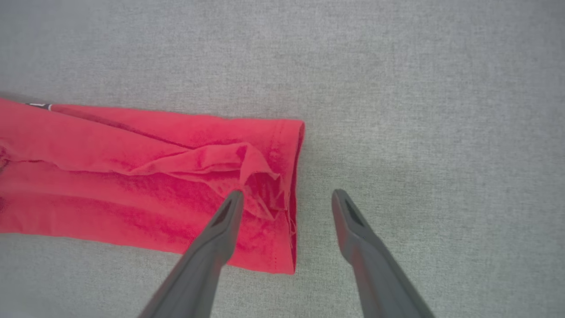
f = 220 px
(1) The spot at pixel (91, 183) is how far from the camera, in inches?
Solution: 6.7
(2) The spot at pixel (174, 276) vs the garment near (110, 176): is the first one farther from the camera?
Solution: No
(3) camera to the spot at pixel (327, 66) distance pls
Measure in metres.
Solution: 0.169
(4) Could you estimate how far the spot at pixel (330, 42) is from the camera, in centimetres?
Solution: 17.1
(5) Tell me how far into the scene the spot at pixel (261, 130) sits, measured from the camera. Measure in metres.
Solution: 0.149
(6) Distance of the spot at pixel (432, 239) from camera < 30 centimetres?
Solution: Yes
